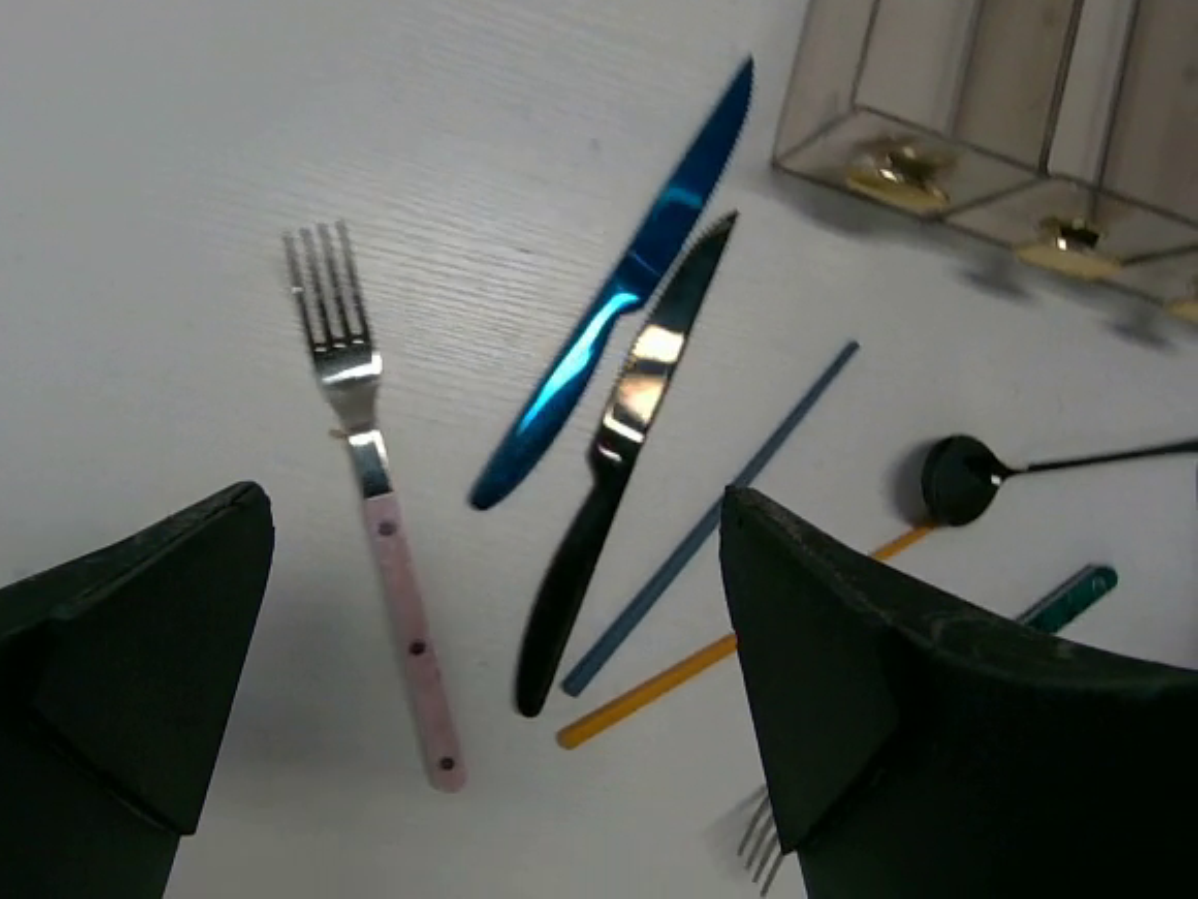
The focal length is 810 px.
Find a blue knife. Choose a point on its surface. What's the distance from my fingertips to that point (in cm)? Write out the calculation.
Where the fingertips would meet: at (492, 502), depth: about 14.9 cm
Blue knife: at (676, 207), depth: about 32.9 cm
Ahead = object depth - fingertip depth = 32.9 - 14.9 = 18.0 cm
Right of the fingertips: about 6.8 cm
Down from the fingertips: about -9.9 cm
Total distance = sqrt(ahead^2 + right^2 + down^2) = sqrt(18.0^2 + 6.8^2 + (-9.9)^2) = 21.6 cm
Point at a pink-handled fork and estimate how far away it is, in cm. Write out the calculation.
Pixel: (323, 277)
Opposite edges: (310, 229), (462, 783)
Apparent span = sqrt((462 - 310)^2 + (783 - 229)^2) = 574 px
Physical span: about 21.7 cm
Distance = focal length * physical span / apparent span = 810 * 21.7 / 574 = 30.6 cm
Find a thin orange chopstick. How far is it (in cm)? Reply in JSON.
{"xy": [622, 707], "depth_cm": 32.3}
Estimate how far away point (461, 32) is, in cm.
31.7
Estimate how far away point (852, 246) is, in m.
0.346
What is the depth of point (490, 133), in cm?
31.9
